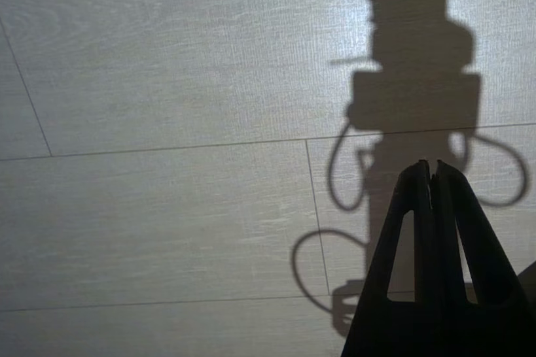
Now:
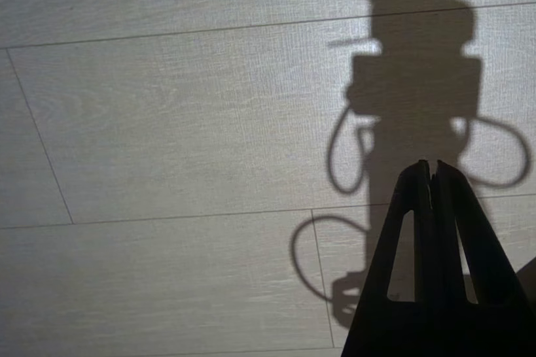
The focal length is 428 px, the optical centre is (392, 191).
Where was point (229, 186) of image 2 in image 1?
[218, 113]
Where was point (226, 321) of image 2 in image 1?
[215, 265]
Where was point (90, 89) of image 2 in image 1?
[68, 3]
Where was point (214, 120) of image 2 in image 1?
[202, 39]
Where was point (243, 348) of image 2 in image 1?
[233, 296]
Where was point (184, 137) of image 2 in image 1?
[169, 58]
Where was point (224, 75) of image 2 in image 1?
out of view
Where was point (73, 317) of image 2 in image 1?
[54, 261]
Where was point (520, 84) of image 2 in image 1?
out of view
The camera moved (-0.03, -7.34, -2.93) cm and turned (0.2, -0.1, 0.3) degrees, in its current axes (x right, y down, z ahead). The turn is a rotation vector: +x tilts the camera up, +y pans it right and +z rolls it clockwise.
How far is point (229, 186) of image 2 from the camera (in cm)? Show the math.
Same point in image 1: (218, 113)
Lens distortion: small
With the camera's turn undone = (218, 113) rotated by (-0.2, 0.1, -0.3) degrees = (219, 116)
Parallax in y = 116 - 186 = -70 px
Pixels from centre = 116 - 191 = -75 px
Depth = (focal length * move down - pixels from centre * move ahead) / parallax = (428 * (-7.34) - (-75) * (-2.93)) / (-70) = (-3141.52 - 219.75) / (-70) = -3361.27 / (-70) = 48.0 cm
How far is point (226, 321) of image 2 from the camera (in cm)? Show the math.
Same point in image 1: (215, 265)
Lens distortion: small
With the camera's turn undone = (215, 265) rotated by (-0.2, 0.1, -0.3) degrees = (216, 267)
Parallax in y = 267 - 321 = -54 px
Pixels from centre = 267 - 191 = 76 px
Depth = (focal length * move down - pixels from centre * move ahead) / parallax = (428 * (-7.34) - 76 * (-2.93)) / (-54) = (-3141.52 - (-222.68)) / (-54) = -2918.84 / (-54) = 54.1 cm
